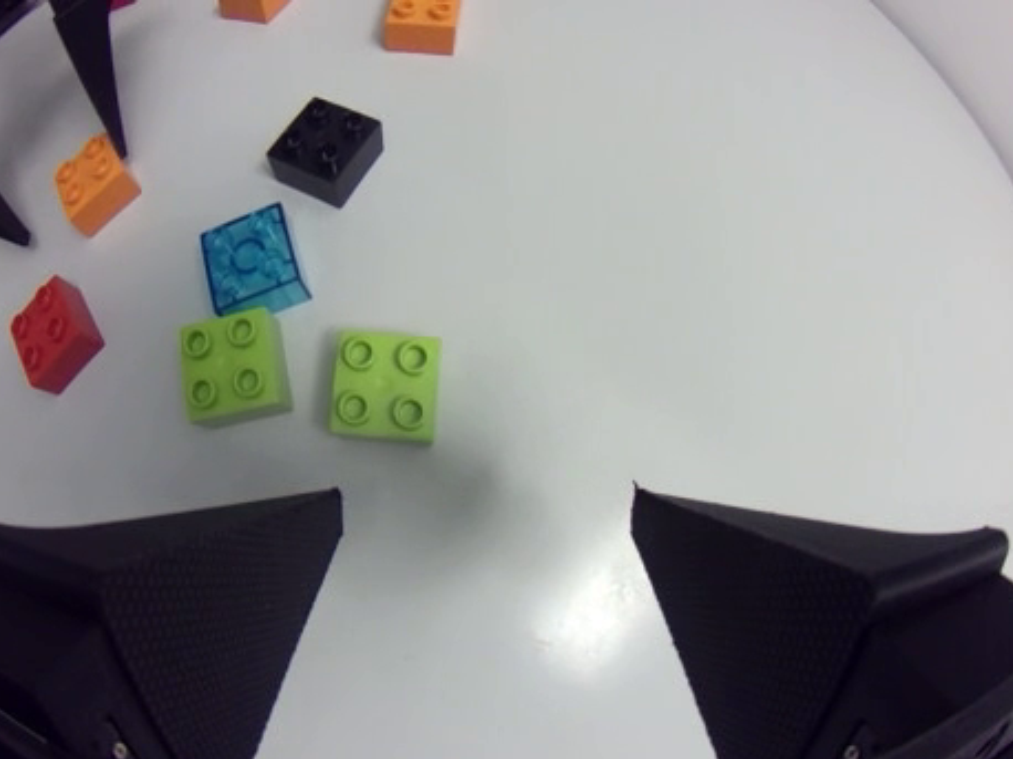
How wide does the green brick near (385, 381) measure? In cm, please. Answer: 3.2
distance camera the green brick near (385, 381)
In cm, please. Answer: 14.4
